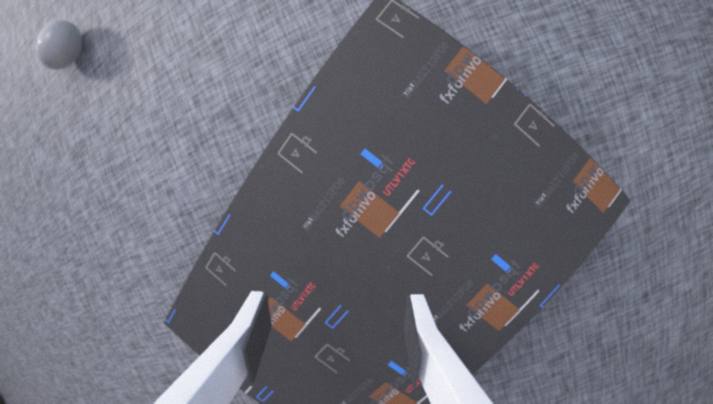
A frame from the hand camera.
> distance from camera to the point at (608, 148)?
Approximately 0.183 meters.
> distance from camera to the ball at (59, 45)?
Approximately 0.202 meters.
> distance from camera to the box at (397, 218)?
Approximately 0.166 meters.
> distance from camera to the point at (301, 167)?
Approximately 0.170 meters.
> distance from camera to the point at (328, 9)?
Approximately 0.199 meters.
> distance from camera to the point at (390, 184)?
Approximately 0.164 meters.
